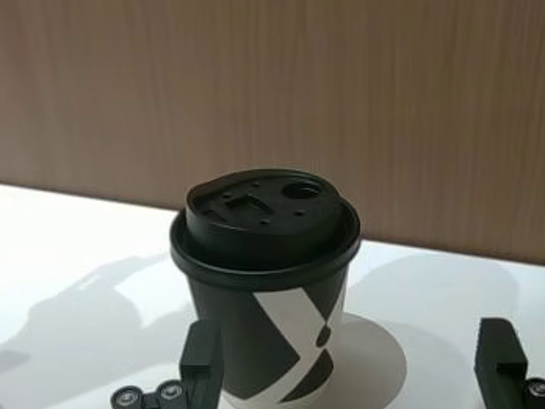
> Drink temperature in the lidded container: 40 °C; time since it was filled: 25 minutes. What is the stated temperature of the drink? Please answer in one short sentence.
The stated temperature of the drink is 40 °C.
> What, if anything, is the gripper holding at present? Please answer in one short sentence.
The gripper is not holding anything.
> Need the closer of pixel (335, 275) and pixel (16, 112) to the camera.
pixel (335, 275)
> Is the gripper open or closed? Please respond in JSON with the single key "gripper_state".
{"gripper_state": "open"}
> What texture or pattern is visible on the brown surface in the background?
Vertical wood grain
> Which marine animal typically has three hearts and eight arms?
An octopus
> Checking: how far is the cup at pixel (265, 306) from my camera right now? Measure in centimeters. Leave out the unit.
26.6
